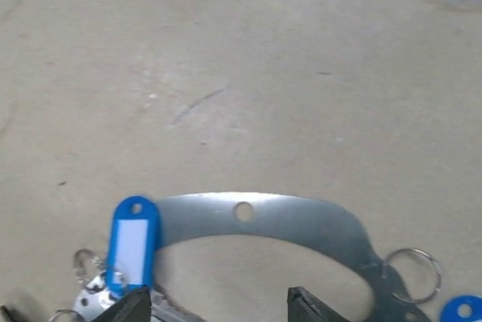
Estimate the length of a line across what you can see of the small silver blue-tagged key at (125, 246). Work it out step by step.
Actual size ≈ 2.3 cm
Endpoints: (108, 244), (155, 250)
Size in pixels = sqrt((155 - 108)^2 + (250 - 244)^2) = 47 px
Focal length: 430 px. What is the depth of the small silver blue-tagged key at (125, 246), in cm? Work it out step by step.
Distance from the camera = focal length * actual size / size in pixels = 430 * 2.3 / 47 = 21.0 cm
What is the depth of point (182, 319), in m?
0.208
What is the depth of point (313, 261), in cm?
19.2
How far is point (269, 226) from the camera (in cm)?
19.6
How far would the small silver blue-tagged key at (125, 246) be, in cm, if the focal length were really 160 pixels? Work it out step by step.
Distance from the camera = focal length * actual size / size in pixels = 160 * 2.3 / 47 = 7.8 cm
